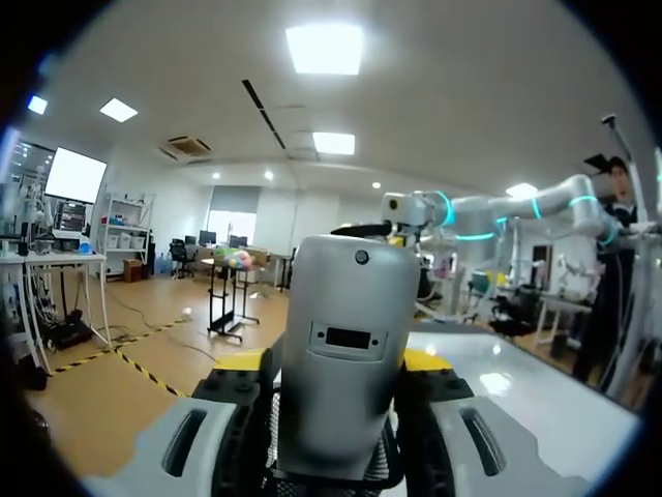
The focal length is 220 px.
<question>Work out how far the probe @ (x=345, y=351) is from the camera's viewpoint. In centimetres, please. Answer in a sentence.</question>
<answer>The z-distance from the camera to the probe @ (x=345, y=351) is 6.8 cm.</answer>
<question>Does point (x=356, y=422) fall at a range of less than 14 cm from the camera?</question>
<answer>Yes.</answer>
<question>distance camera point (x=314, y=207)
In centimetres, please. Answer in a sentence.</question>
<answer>Point (x=314, y=207) sits 479.1 cm from the camera.</answer>
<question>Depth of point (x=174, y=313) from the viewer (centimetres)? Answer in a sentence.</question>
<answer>The distance from the camera to point (x=174, y=313) is 210.2 cm.</answer>
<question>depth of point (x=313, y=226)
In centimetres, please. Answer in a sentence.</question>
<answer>The estimated depth of point (x=313, y=226) from the camera is 476.3 cm.</answer>
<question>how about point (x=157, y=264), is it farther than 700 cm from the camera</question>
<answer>No.</answer>
